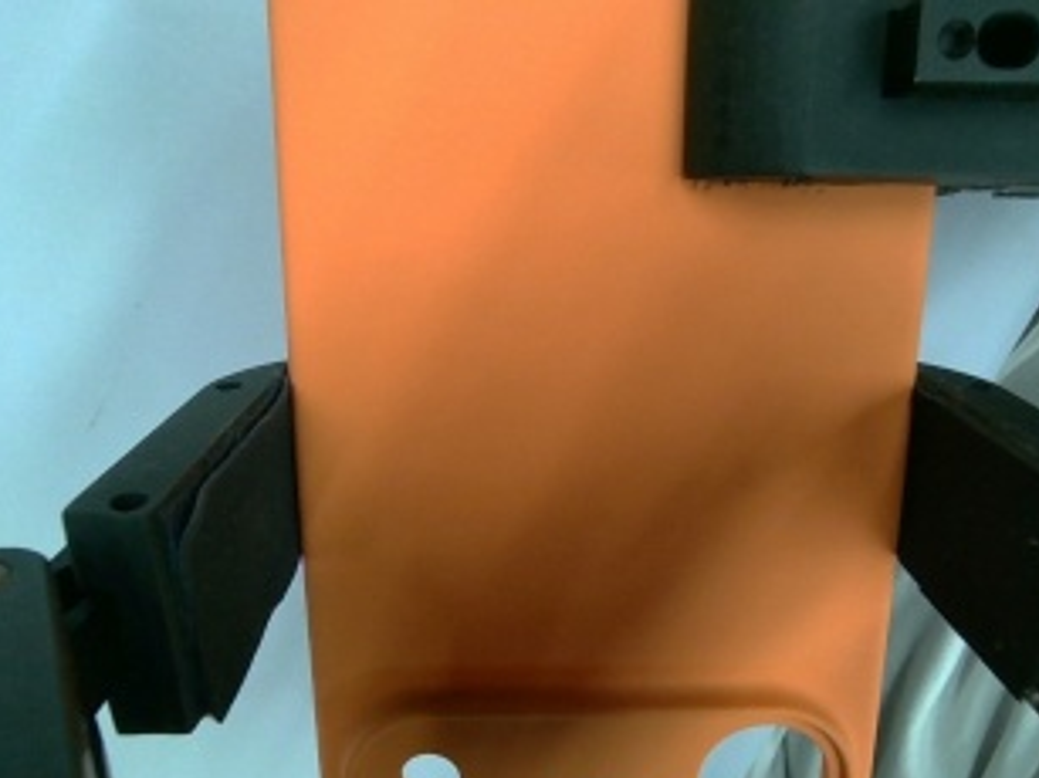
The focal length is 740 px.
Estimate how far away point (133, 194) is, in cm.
14.2
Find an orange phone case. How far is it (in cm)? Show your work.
Position in the image: (593, 370)
Endpoints: (296, 405), (908, 405)
Apparent size = 908 - 296 = 612 px
Real size ~ 6.9 cm
Depth = focal length * real size / apparent size = 740 * 6.9 / 612 = 8.3 cm
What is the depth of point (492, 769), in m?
0.088
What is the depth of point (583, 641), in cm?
8.7
